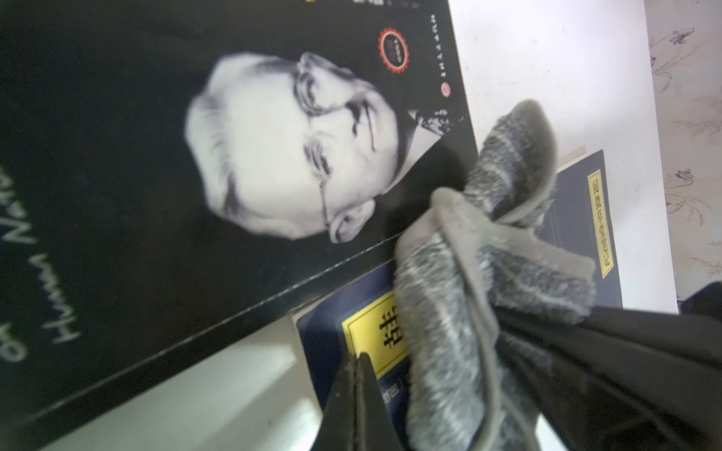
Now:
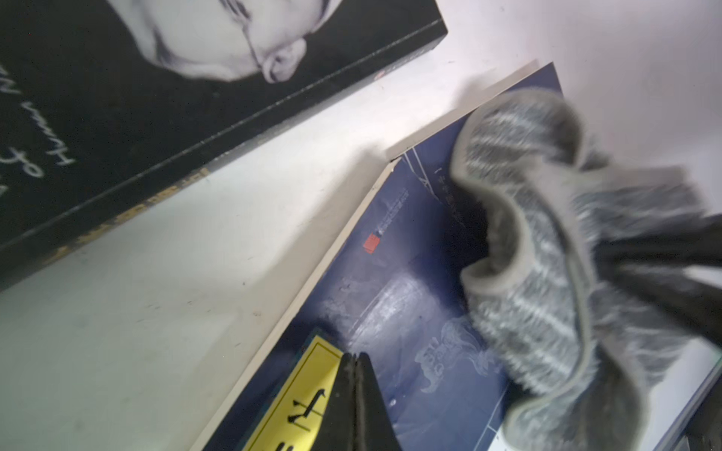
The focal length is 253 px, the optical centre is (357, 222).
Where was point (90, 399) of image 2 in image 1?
out of view
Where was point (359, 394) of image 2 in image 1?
on the gripper
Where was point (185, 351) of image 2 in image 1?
out of view
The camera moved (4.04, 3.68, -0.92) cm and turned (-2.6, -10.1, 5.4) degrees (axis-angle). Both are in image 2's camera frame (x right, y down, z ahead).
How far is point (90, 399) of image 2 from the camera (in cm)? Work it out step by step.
In image 1: out of view, so can't triangulate
Estimated depth ≈ 8.6 cm
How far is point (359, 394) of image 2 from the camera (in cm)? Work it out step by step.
In image 1: it moves with the camera, so can't triangulate
Estimated depth ≈ 7.3 cm
